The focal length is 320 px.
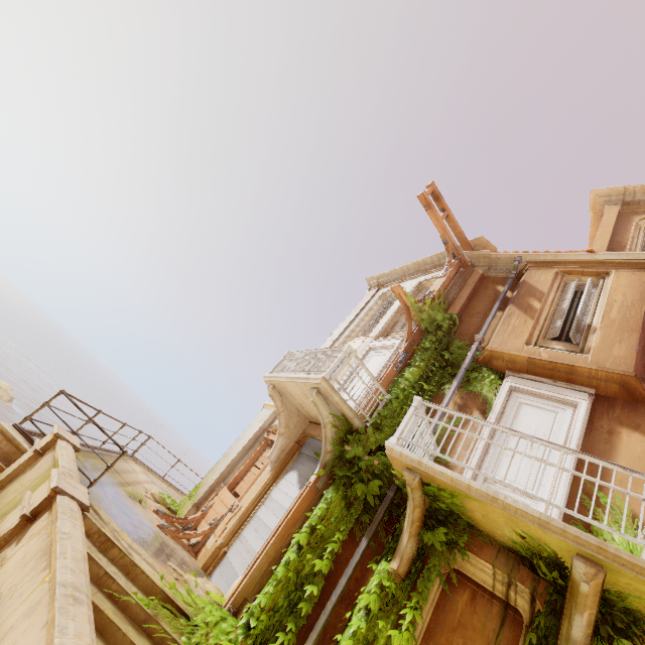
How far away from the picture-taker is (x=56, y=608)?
92.4 inches

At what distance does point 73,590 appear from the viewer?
260 centimetres

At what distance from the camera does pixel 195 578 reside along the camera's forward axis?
659 cm

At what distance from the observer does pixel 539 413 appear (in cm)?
700

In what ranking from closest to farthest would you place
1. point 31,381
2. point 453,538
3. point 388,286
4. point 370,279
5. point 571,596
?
point 571,596
point 453,538
point 388,286
point 370,279
point 31,381

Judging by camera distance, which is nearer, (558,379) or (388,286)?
(558,379)

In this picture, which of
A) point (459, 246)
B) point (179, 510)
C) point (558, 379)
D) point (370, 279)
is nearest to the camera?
point (558, 379)

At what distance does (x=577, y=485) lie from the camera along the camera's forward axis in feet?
19.3

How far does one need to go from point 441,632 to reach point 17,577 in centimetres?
576

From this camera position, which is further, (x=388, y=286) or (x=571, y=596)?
(x=388, y=286)

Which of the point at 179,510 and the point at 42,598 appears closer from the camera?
the point at 42,598

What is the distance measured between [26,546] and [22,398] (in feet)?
201

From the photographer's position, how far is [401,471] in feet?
19.3

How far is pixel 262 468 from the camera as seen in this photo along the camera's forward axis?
9961mm

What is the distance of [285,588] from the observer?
6023 millimetres

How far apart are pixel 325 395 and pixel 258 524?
153 inches

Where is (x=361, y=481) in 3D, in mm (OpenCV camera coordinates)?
(838, 3428, 6965)

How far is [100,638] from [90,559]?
1.08 meters

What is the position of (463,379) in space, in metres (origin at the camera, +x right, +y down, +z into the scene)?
(3.71, 1.50, 8.50)

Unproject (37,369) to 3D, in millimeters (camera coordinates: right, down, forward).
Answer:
(-68252, 11234, 77312)

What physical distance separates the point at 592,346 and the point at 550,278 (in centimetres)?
276

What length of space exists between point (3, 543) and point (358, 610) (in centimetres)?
514

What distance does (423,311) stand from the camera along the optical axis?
9812 mm
